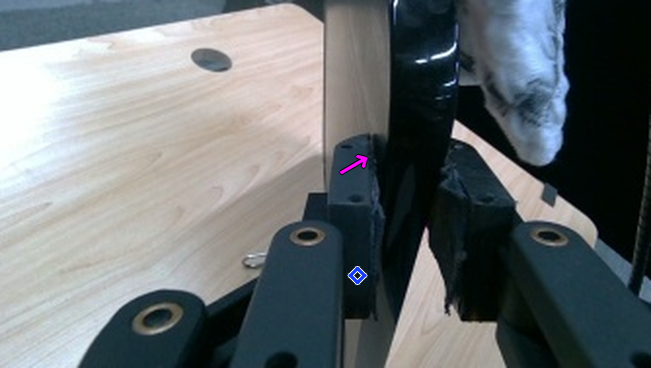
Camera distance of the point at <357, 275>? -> 8.3cm.
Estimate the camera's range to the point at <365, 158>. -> Its depth is about 9.6cm.
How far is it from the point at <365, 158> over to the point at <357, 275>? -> Roughly 2.7cm in a straight line.
